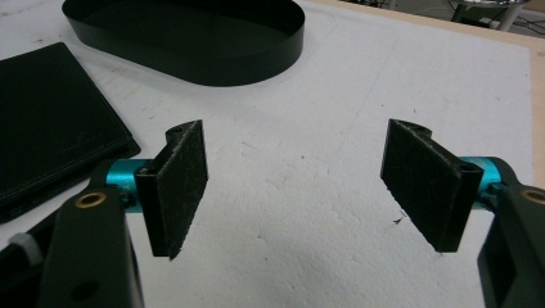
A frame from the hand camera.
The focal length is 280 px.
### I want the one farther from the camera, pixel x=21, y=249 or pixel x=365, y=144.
Pixel x=365, y=144

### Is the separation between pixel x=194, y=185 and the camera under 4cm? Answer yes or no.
No

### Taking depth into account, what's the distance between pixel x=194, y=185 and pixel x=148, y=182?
2.5cm

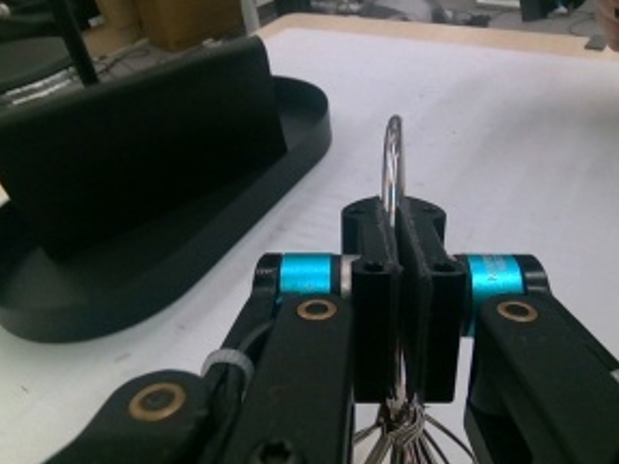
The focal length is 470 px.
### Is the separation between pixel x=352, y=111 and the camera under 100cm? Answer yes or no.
Yes

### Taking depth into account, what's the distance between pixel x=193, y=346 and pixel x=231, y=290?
4.2cm

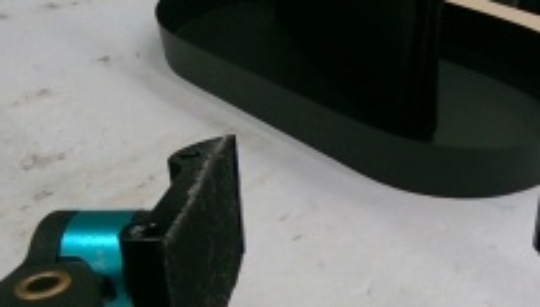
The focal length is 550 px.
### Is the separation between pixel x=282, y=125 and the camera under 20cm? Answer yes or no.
No

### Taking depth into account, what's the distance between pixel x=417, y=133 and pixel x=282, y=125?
7.3cm

